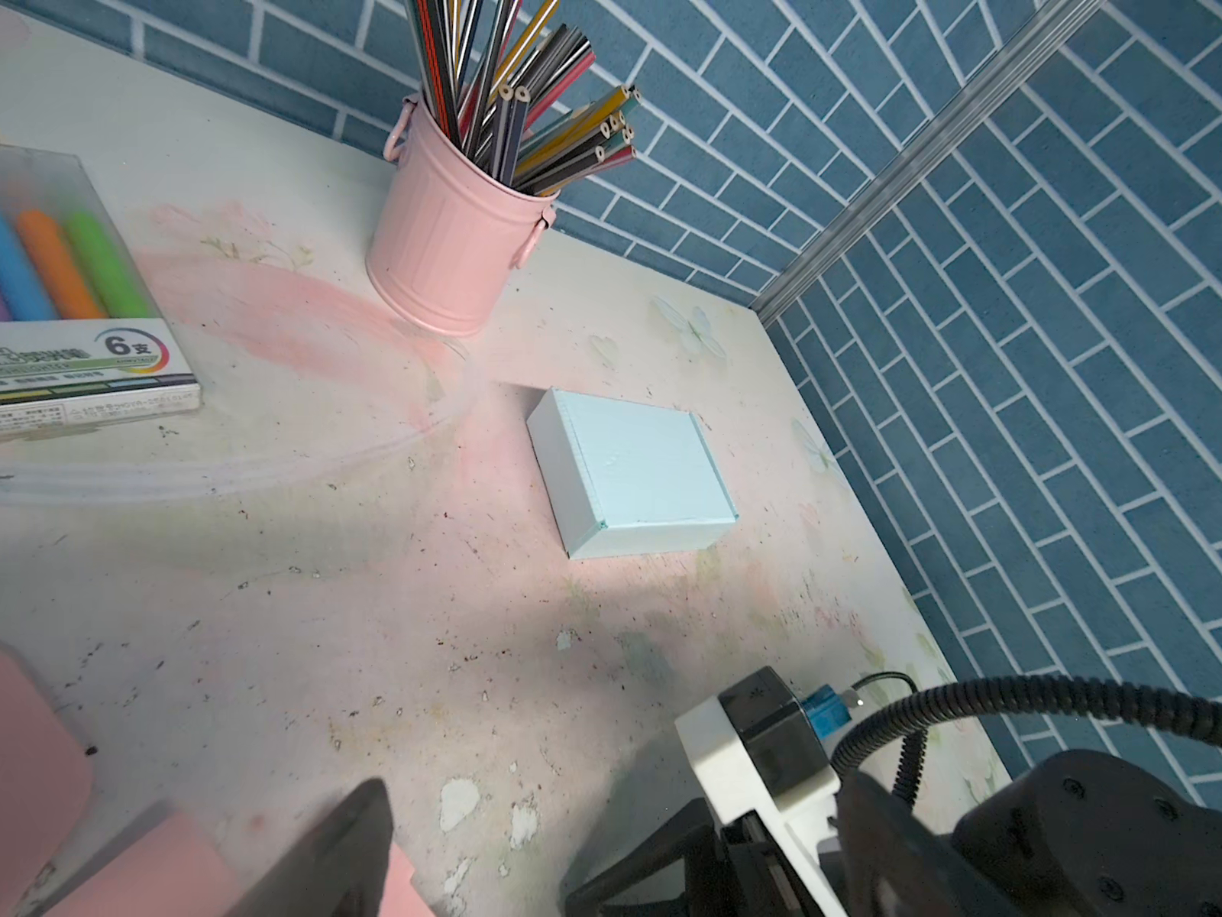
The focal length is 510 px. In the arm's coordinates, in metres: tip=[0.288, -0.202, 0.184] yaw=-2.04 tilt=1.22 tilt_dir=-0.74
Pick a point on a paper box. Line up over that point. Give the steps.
Paper box: at (633, 482)
Where the gripper would land: (344, 879)
Offset right in the image: about 0.121 m
Offset up in the image: about 0.219 m
Image right, in the arm's axes = (cos(yaw), sin(yaw)) = (cos(-2.04), sin(-2.04)) = (-0.452, -0.892)
Image up, in the arm's axes = (-sin(yaw), cos(yaw)) = (0.892, -0.452)
Move = offset right * image right + offset up * image up = 0.121 * (-0.452, -0.892) + 0.219 * (0.892, -0.452) = (0.141, -0.207) m
Target = tip + move = (0.288, -0.202) + (0.141, -0.207) = (0.429, -0.409) m
Length of the move = sqrt(0.141^2 + (-0.207)^2) = 0.250 m
Lined up before the move (within 0.02 m)? 0.250 >= 0.02, so no
